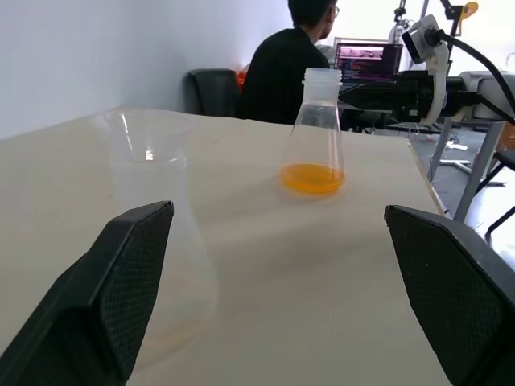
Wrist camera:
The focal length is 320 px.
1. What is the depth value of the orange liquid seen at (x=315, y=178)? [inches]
around 15.1 in
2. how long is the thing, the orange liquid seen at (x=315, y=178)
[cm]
around 8.1 cm
